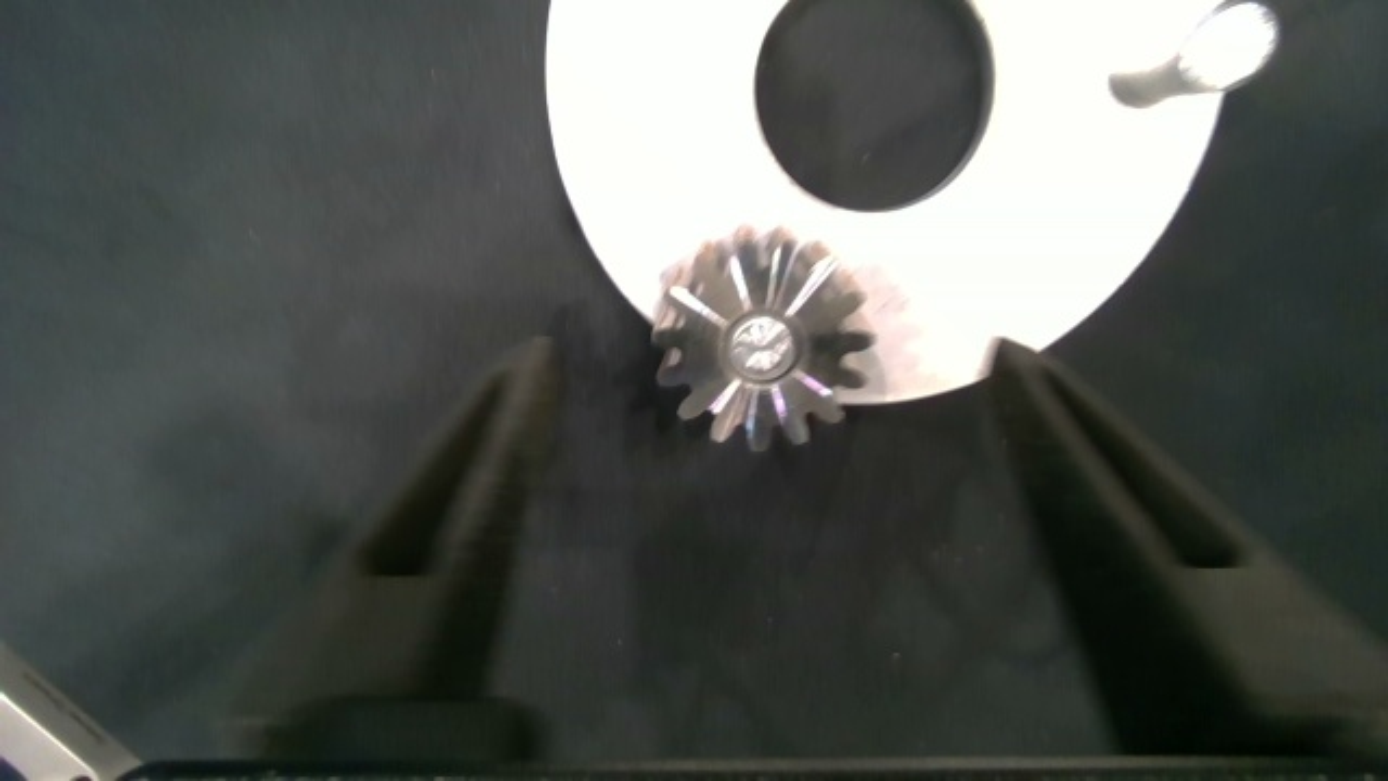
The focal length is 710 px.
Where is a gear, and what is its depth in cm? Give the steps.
Position in the image: (760, 302)
Edges: (657, 314), (843, 356)
Span in the image = √((843 - 657)² + (356 - 314)²) = 191 px
Real span ≈ 3.8 cm
Distance from the camera = focal length × real span / span in the image = 710 × 3.8 / 191 = 14.1 cm
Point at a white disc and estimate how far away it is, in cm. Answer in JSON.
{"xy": [990, 261], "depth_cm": 15.5}
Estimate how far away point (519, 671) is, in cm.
20.5
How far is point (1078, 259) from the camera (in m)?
0.154
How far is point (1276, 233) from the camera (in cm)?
15.5
